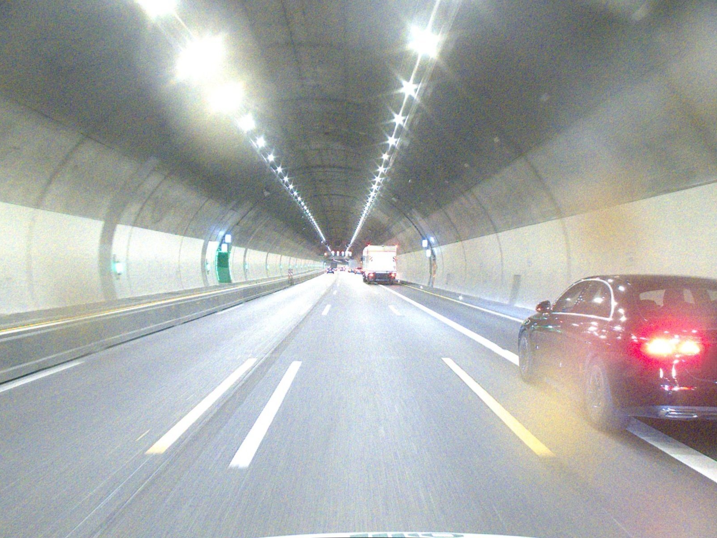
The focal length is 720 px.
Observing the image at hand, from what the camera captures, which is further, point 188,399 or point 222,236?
point 222,236

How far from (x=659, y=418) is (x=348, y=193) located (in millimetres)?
60572

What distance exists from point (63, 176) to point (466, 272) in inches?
998

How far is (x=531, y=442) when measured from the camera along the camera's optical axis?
254 inches

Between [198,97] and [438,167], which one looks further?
[438,167]

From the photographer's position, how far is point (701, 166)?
13.4 metres

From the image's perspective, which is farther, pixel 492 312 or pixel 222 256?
pixel 222 256

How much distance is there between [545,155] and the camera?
20927 millimetres

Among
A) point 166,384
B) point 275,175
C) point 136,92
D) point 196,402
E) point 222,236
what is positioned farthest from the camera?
point 222,236

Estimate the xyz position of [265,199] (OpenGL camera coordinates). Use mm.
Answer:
(-7336, 5264, -57303)

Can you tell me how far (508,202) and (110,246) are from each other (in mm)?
16249

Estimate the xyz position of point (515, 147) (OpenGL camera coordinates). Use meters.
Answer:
(4.98, 3.67, -22.91)

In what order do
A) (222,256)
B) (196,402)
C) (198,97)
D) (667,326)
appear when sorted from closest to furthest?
1. (667,326)
2. (196,402)
3. (198,97)
4. (222,256)

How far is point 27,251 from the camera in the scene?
22293mm

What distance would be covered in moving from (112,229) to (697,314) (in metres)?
27.3

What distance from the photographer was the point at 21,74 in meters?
17.2

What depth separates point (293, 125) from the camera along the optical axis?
35.0m

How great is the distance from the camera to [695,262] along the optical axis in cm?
1442

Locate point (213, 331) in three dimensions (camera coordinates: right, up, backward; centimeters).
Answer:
(-336, -138, -1688)

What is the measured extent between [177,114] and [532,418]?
22046 mm

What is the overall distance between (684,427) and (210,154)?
31196 millimetres

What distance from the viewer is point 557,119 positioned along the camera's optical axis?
18400 millimetres

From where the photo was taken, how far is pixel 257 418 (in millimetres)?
7113
